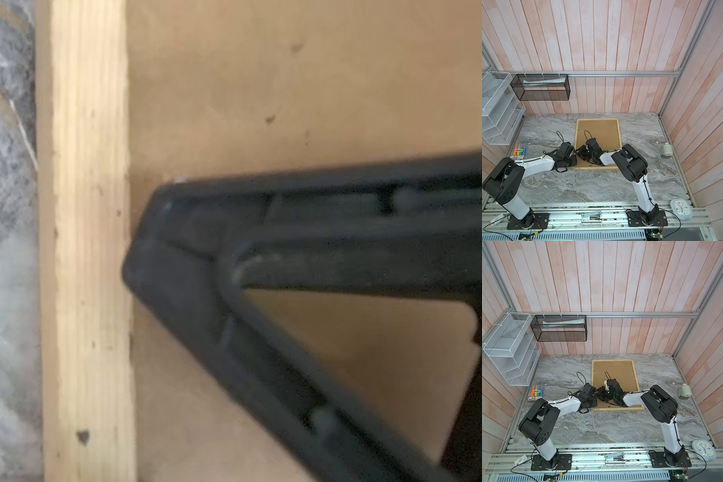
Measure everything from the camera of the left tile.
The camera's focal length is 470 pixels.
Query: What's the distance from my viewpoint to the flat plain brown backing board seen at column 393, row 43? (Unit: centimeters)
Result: 13.1 centimeters
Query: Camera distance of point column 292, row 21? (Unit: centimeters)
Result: 11.7 centimeters
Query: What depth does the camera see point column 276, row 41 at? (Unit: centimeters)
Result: 11.5 centimeters
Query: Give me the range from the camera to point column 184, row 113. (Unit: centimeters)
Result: 10.3 centimeters
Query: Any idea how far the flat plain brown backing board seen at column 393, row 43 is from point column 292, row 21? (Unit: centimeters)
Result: 2.7 centimeters
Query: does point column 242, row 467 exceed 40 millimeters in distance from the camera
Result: Yep
